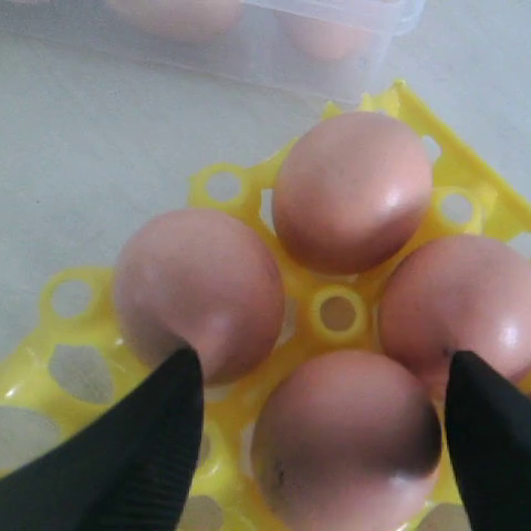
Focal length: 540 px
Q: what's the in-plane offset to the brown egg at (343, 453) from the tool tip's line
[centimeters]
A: 0.2 cm to the right; 0.3 cm down
